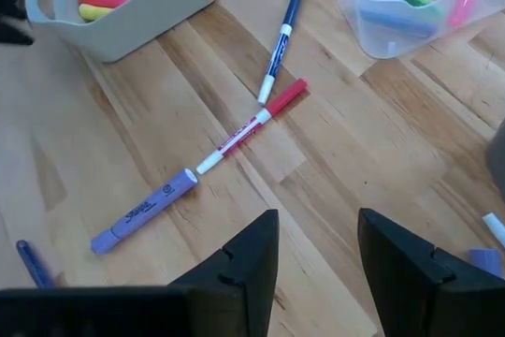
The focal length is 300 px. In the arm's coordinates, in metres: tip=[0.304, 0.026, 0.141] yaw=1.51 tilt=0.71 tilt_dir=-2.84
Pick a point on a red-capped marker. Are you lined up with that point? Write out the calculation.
Red-capped marker: at (254, 124)
Where the gripper would land if lowered straight down: (359, 244)
Offset right in the picture ≈ -0.091 m
Offset up in the picture ≈ 0.113 m
Picture right, in the arm's axes = (cos(yaw), sin(yaw)) = (cos(1.51), sin(1.51)) = (0.061, 0.998)
Picture up, in the arm's axes = (-sin(yaw), cos(yaw)) = (-0.998, 0.061)
Move = offset right × picture right + offset up × picture up = -0.091 × (0.061, 0.998) + 0.113 × (-0.998, 0.061) = (-0.118, -0.084) m
Target = tip + move = (0.304, 0.026) + (-0.118, -0.084) = (0.186, -0.058) m
Length of the move = √((-0.118)² + (-0.084)²) = 0.145 m
Lined up (within 0.02 m)? 0.145 ≥ 0.02, so no
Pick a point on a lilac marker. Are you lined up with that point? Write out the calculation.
Lilac marker: at (141, 223)
Where the gripper would land if lowered straight down: (359, 244)
Offset right in the picture ≈ -0.202 m
Offset up in the picture ≈ 0.020 m
Picture right, in the arm's axes = (cos(yaw), sin(yaw)) = (cos(1.51), sin(1.51)) = (0.061, 0.998)
Picture up, in the arm's axes = (-sin(yaw), cos(yaw)) = (-0.998, 0.061)
Move = offset right × picture right + offset up × picture up = -0.202 × (0.061, 0.998) + 0.020 × (-0.998, 0.061) = (-0.032, -0.200) m
Target = tip + move = (0.304, 0.026) + (-0.032, -0.200) = (0.272, -0.174) m
Length of the move = √((-0.032)² + (-0.200)²) = 0.203 m
Lined up (within 0.02 m)? 0.203 ≥ 0.02, so no
